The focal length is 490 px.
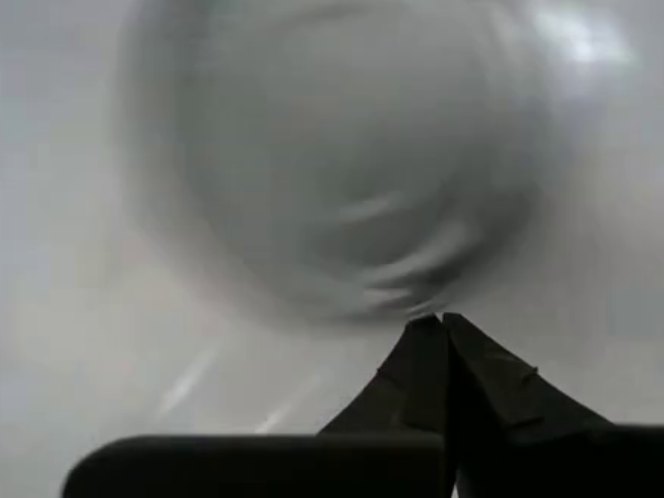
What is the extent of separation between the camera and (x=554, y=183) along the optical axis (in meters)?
0.110

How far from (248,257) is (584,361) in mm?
92

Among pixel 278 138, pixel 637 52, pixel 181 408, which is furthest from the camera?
pixel 181 408

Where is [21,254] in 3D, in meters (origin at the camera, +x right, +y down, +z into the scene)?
(-0.094, 0.002, 0.162)

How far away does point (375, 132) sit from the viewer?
0.122m

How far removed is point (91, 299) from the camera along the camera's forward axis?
0.156 metres

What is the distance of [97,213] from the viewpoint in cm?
15.1

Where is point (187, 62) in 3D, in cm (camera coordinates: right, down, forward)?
(-3.8, -5.0, 13.6)

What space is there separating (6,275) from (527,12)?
16.9 cm

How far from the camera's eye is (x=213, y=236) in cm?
14.0

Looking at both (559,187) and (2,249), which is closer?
(559,187)

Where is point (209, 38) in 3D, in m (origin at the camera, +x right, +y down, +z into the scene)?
(-0.032, -0.055, 0.133)

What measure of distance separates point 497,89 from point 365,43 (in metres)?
0.034

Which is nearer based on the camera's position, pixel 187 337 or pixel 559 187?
pixel 559 187

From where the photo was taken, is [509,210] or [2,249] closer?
[509,210]

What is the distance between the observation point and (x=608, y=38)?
0.102 m

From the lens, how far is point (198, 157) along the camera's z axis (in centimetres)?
13.8

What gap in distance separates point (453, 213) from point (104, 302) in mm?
107

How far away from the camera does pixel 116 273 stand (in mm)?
152

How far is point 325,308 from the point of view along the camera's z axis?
0.436ft

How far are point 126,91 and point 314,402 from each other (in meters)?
0.101

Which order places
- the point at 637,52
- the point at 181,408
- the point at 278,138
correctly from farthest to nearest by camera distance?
the point at 181,408 > the point at 278,138 > the point at 637,52

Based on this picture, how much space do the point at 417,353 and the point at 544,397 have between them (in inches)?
0.89
